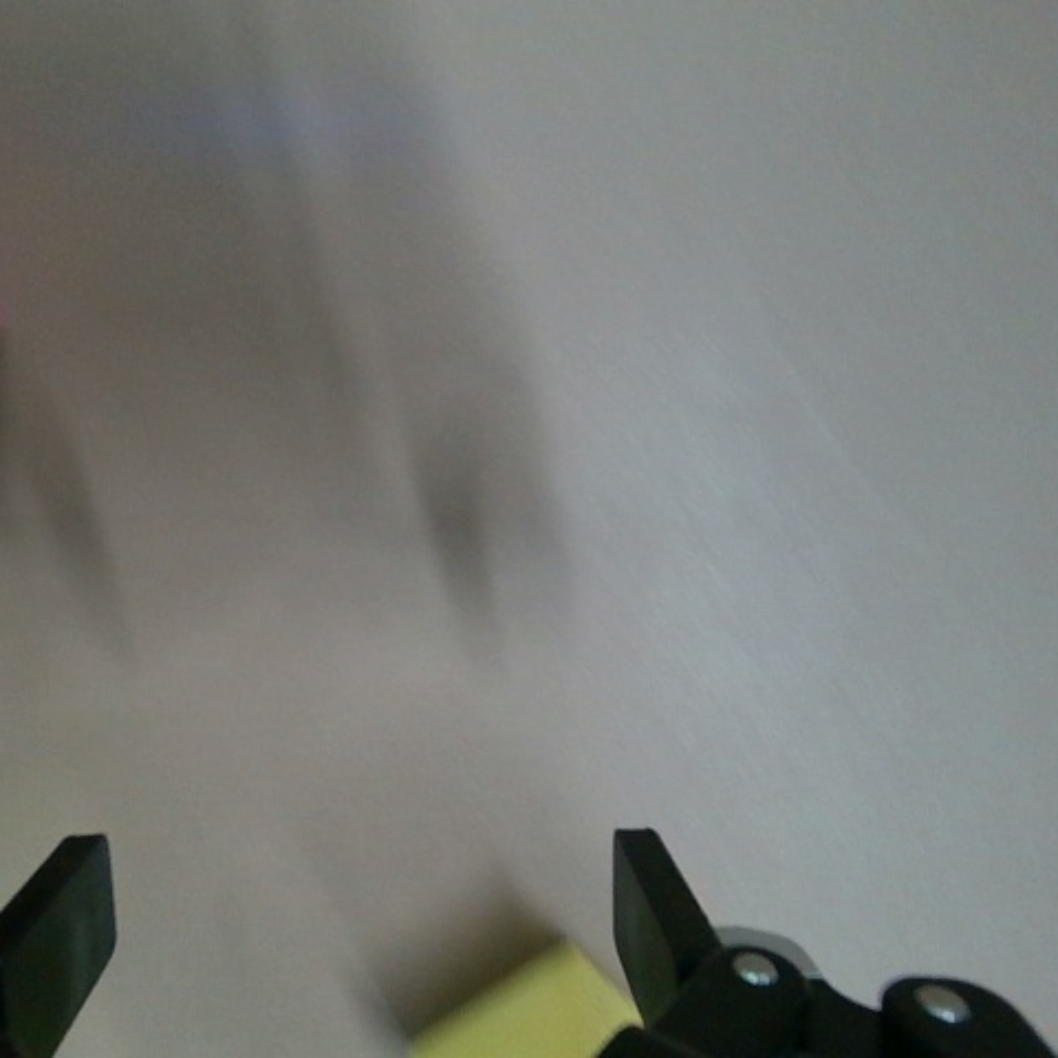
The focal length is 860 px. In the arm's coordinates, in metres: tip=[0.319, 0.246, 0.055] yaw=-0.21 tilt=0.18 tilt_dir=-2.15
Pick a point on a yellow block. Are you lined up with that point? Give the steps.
Yellow block: at (556, 1008)
Going straight down, the gripper lands at: (392, 694)
Gap right in the image ≈ 0.046 m
Gap up in the image ≈ -0.102 m
Image right, in the arm's axes = (cos(yaw), sin(yaw)) = (cos(-0.21), sin(-0.21)) = (0.978, -0.208)
Image up, in the arm's axes = (-sin(yaw), cos(yaw)) = (0.208, 0.978)
Move = gap right * image right + gap up * image up = 0.046 * (0.978, -0.208) + (-0.102) * (0.208, 0.978) = (0.024, -0.109) m
Goal = tip + move = (0.319, 0.246) + (0.024, -0.109) = (0.343, 0.137) m
Distance to move = sqrt(0.024^2 + (-0.109)^2) = 0.112 m
Lined up (within 0.02 m)? 0.112 >= 0.02, so no
